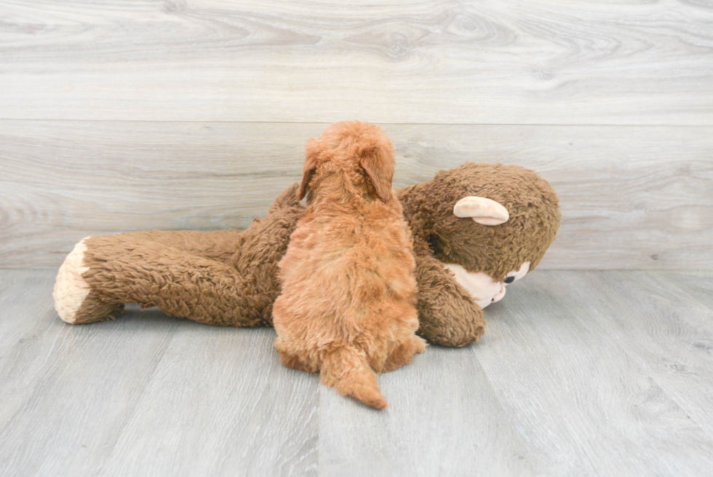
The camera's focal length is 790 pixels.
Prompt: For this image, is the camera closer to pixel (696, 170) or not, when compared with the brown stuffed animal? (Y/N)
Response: N.

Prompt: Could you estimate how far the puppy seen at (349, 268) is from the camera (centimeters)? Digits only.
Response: 83.3

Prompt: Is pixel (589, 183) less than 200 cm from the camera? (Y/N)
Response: Y.

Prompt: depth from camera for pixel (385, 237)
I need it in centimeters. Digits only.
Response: 87.3

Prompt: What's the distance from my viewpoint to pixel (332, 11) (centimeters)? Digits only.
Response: 104.9

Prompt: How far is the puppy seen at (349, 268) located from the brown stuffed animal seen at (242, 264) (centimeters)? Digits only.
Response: 17.8

